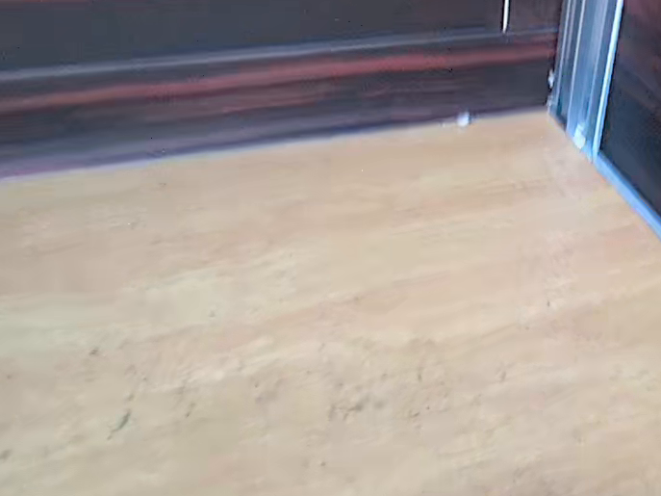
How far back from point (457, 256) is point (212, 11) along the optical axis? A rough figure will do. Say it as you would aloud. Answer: Eighty-five millimetres.
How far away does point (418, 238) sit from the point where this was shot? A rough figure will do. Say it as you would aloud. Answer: Three hundred sixty-five millimetres.
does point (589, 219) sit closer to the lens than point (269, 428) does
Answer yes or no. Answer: No.
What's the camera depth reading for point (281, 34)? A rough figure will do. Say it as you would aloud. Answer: Four hundred forty-seven millimetres.
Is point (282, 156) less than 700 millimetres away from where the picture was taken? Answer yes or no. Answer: Yes.
